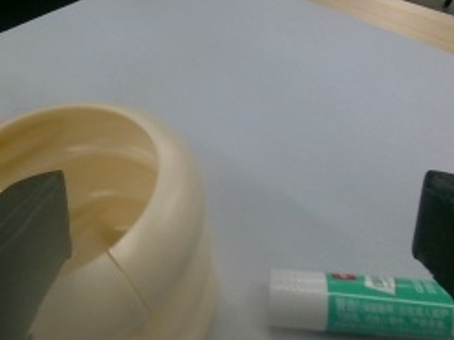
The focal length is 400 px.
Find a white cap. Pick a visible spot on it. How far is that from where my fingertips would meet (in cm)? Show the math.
Where the fingertips would meet: pixel (237, 185), depth ≈ 11.2 cm
White cap: pixel (299, 300), depth ≈ 17.4 cm
Ahead = object depth - fingertip depth = 17.4 - 11.2 = 6.2 cm
Right of the fingertips ≈ 3.2 cm
Down from the fingertips ≈ 5.4 cm
Distance = √(ahead² + right² + down²) = √(6.2² + 3.2² + 5.4²) = 8.8 cm
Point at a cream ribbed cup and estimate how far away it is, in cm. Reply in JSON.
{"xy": [171, 240], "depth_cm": 12.1}
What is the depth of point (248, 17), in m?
0.40
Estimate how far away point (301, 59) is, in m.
0.34
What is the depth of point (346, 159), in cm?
25.6
